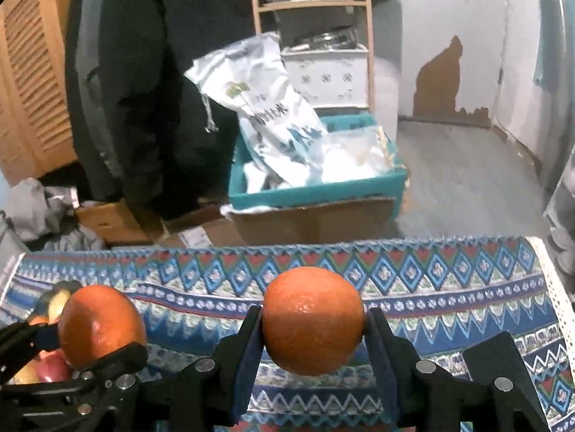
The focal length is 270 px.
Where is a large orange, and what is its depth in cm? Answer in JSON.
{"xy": [312, 312], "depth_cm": 9.7}
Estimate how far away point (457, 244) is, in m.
0.330
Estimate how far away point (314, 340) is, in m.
0.094
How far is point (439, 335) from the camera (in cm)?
27.8
